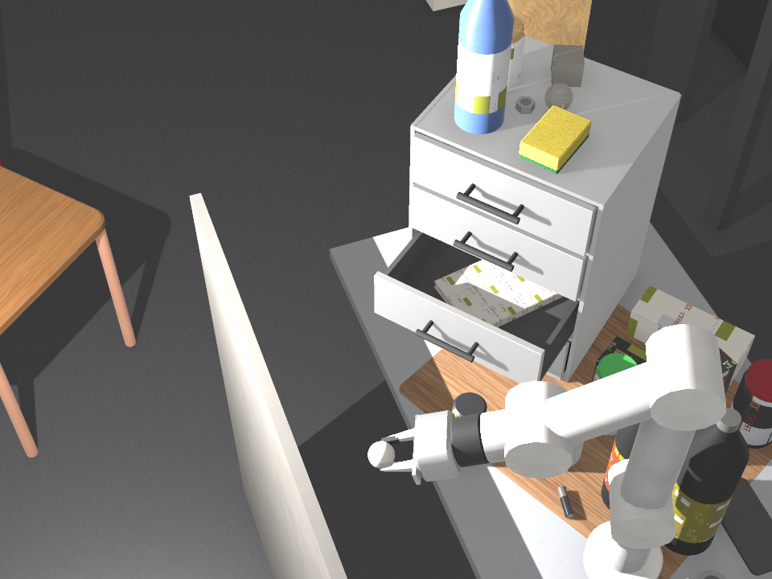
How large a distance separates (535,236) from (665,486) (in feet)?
1.441

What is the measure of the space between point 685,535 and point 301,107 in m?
2.179

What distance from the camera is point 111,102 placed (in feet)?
11.732

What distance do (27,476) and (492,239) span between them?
1456 millimetres

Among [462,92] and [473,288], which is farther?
[473,288]

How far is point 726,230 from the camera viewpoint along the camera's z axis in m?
3.225

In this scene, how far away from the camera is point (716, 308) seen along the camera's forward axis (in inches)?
119.88

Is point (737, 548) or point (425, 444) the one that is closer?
point (425, 444)

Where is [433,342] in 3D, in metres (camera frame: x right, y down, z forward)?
(0.075, 0.083, 1.818)

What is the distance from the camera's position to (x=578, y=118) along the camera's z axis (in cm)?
171.4

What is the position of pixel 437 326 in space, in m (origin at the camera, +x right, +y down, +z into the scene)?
(0.083, 0.058, 1.845)

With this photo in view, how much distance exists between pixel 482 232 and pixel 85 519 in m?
1.335

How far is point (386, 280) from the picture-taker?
72.50 inches

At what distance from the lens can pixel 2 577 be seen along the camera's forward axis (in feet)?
8.379

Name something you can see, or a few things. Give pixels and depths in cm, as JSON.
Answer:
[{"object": "battery", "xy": [565, 502], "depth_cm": 180.4}, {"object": "ball", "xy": [559, 96], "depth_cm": 173.8}]

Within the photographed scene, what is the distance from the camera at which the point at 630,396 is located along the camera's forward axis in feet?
4.569

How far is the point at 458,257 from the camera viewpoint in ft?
6.553
